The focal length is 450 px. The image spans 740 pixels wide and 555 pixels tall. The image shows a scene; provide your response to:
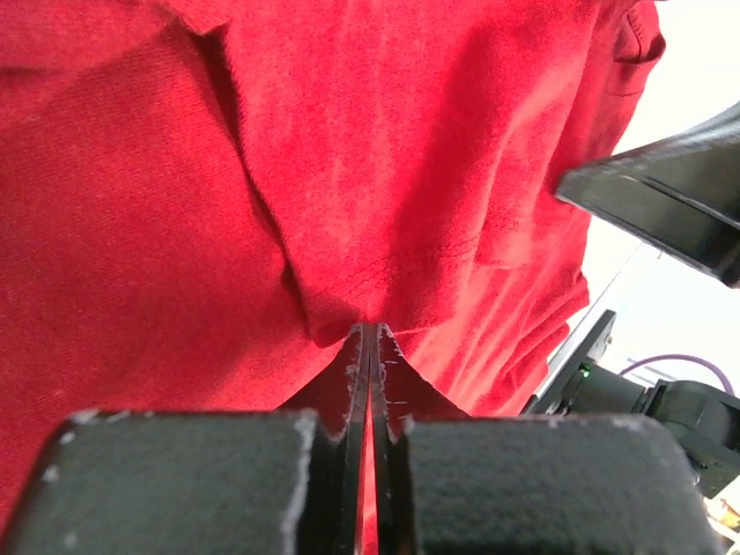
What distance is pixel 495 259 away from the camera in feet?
0.647

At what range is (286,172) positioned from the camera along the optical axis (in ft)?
0.379

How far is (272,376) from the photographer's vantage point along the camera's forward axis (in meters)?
0.141

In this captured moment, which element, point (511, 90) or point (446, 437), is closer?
point (446, 437)

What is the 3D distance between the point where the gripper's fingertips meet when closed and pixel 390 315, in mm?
11

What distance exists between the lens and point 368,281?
0.149 metres

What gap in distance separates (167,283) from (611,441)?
0.097m

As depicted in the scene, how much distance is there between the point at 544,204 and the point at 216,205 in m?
0.172

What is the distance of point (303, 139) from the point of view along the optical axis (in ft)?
0.382

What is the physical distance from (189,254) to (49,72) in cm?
4.4

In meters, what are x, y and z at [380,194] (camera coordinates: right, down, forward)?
(0.003, -0.026, 0.143)

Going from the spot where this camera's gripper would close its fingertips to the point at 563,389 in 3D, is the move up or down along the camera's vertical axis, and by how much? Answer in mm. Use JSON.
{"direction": "down", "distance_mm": 90}

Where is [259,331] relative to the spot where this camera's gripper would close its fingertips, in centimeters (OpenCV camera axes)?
(-3.0, -0.2, -1.9)

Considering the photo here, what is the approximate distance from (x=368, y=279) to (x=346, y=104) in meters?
0.054

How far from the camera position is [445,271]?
152 mm

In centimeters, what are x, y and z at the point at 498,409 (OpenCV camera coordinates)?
(8.7, 8.9, 30.5)

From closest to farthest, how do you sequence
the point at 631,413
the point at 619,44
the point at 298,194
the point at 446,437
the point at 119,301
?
the point at 446,437, the point at 119,301, the point at 298,194, the point at 619,44, the point at 631,413

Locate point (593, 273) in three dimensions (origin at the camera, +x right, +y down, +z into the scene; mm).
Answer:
(212, -4, 428)

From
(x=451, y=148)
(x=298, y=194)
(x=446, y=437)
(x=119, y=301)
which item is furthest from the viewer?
(x=451, y=148)

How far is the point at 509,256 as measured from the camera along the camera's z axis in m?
0.200

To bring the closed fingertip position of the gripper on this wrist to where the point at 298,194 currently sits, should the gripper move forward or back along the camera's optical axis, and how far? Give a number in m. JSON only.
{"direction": "back", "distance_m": 0.030}

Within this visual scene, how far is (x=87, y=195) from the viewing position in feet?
0.287

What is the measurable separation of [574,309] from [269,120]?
27.9 centimetres

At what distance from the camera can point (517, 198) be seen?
0.607 ft

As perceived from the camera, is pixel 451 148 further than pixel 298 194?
Yes

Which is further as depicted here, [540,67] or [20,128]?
[540,67]

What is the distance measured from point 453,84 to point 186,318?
107 millimetres
